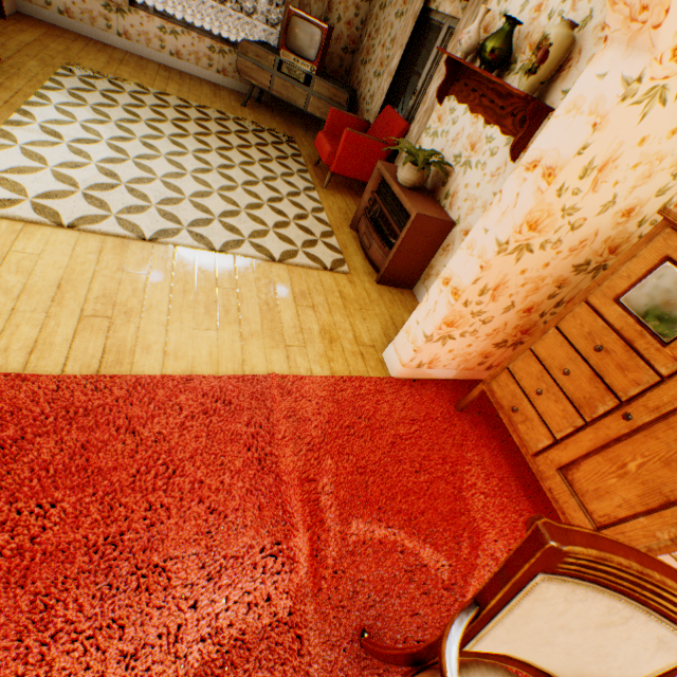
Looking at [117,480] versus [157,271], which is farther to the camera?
[157,271]

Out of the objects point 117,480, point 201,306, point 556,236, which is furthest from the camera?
point 201,306

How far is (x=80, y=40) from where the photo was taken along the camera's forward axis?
5.55 m

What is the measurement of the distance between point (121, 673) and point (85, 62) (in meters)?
7.15

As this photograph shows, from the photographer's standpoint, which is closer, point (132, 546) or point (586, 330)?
point (132, 546)

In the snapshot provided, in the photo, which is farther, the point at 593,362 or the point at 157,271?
the point at 157,271

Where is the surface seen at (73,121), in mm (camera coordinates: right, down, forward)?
(-2949, -2419, 3768)

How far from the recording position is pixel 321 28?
213 inches

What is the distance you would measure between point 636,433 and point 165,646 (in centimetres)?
239

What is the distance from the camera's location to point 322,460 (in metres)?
2.14

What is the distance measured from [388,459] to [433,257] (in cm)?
235

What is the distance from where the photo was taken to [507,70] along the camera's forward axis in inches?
119

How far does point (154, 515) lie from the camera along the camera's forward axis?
1635 millimetres

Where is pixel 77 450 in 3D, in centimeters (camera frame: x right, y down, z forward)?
(-131, 56, 171)

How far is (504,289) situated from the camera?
7.66 feet

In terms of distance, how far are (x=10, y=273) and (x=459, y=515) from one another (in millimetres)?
3402

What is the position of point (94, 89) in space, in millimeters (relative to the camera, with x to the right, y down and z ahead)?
(-3250, -3320, 4512)

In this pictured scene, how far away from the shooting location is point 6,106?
11.6 ft

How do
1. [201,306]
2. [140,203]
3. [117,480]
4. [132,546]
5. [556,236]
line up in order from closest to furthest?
[132,546], [117,480], [556,236], [201,306], [140,203]

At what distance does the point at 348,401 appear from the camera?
8.40ft

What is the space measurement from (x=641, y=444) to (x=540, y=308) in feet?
3.90

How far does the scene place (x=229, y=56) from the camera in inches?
252

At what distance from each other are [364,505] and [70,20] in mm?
8533
